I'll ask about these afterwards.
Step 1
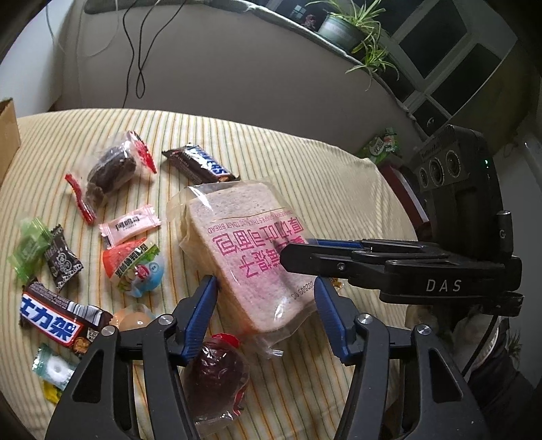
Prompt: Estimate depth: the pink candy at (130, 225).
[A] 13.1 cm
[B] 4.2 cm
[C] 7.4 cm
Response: [A] 13.1 cm

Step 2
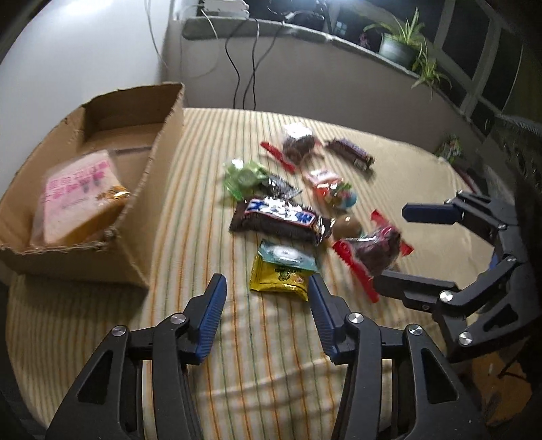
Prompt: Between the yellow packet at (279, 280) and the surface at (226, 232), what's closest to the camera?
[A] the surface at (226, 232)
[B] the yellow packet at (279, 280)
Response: [B] the yellow packet at (279, 280)

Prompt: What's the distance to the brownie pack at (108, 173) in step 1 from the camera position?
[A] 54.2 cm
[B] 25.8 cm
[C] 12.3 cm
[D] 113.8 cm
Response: [C] 12.3 cm

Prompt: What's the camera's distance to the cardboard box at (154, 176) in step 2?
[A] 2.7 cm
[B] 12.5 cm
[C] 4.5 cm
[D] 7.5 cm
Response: [B] 12.5 cm

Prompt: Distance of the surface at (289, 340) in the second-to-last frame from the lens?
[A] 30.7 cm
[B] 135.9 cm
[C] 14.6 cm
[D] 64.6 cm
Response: [C] 14.6 cm

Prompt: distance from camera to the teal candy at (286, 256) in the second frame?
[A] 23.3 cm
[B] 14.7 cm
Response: [B] 14.7 cm

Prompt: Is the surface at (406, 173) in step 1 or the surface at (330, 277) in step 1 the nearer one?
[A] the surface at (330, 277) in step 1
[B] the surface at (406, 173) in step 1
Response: [A] the surface at (330, 277) in step 1

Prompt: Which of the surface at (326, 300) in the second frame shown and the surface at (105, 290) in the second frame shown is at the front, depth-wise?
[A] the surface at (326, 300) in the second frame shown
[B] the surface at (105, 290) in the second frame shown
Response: [A] the surface at (326, 300) in the second frame shown

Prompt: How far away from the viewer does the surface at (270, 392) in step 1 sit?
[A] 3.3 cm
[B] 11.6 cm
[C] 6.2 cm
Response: [B] 11.6 cm

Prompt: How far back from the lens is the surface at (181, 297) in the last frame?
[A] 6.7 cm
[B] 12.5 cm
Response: [B] 12.5 cm

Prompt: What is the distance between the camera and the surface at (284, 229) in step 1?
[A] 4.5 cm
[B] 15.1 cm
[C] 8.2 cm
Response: [B] 15.1 cm

